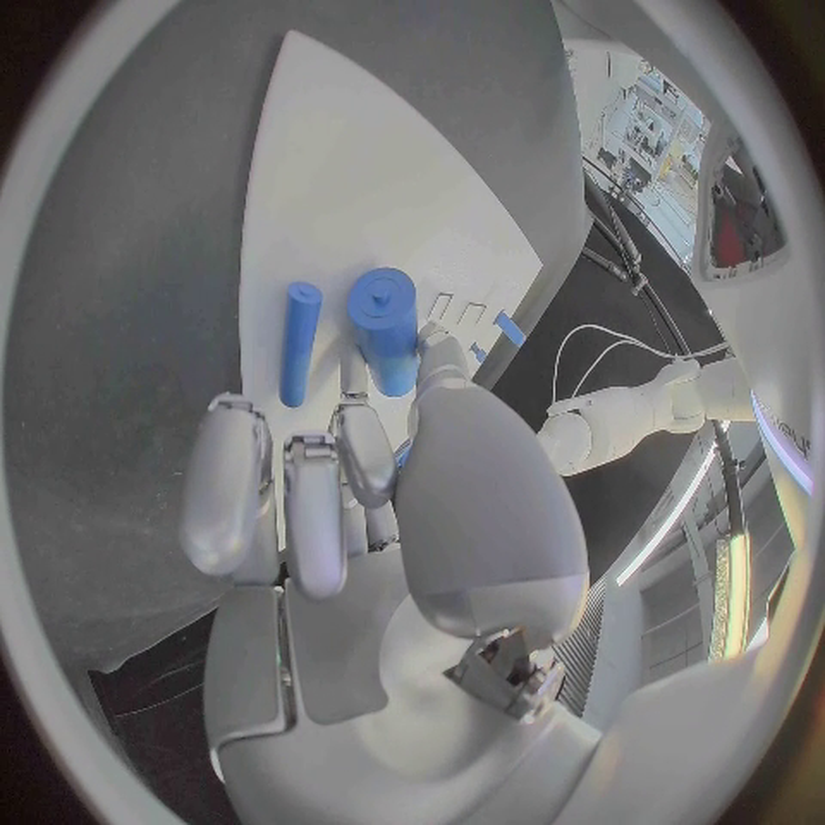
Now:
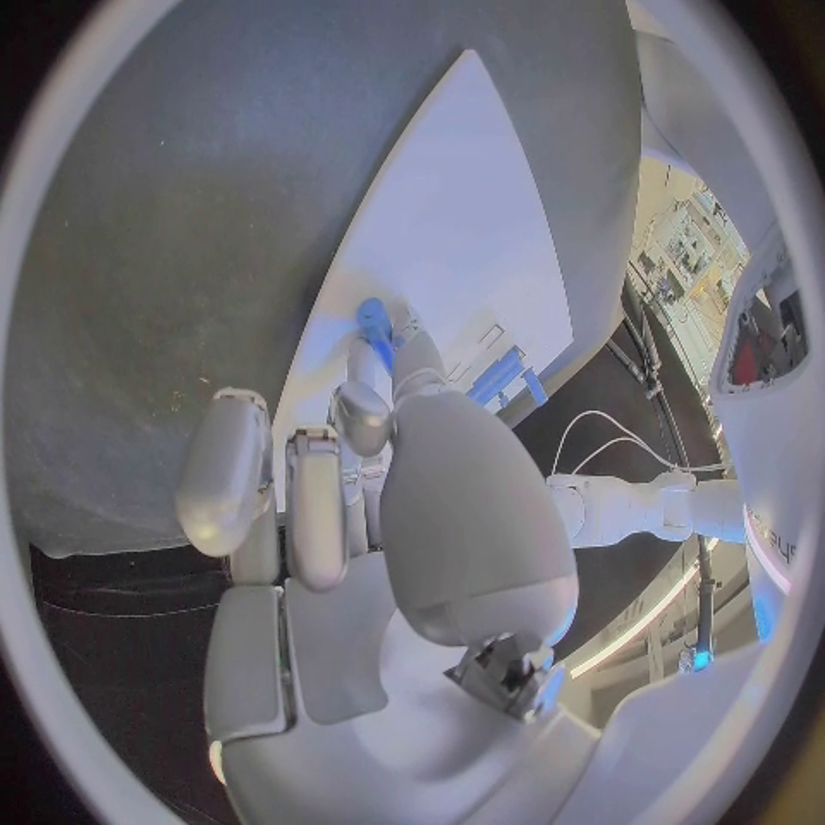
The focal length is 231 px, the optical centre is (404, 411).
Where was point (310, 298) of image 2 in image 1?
[235, 366]
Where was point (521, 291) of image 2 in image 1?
[461, 246]
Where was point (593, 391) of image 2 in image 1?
[578, 304]
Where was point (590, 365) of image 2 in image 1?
[569, 281]
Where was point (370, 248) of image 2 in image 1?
[268, 297]
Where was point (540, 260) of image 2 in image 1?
[473, 206]
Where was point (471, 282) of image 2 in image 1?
[396, 267]
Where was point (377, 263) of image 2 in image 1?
[282, 306]
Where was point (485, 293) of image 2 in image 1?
[418, 268]
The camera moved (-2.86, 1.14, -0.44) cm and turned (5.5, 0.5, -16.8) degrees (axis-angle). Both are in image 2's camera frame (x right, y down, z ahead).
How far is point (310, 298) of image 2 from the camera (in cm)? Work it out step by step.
Same point in image 1: (235, 366)
Lens distortion: too large to triangulate
Depth by eye ≈ 9.5 cm
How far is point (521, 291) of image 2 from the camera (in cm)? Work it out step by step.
Same point in image 1: (461, 246)
Lens distortion: too large to triangulate
Depth by eye ≈ 15.6 cm
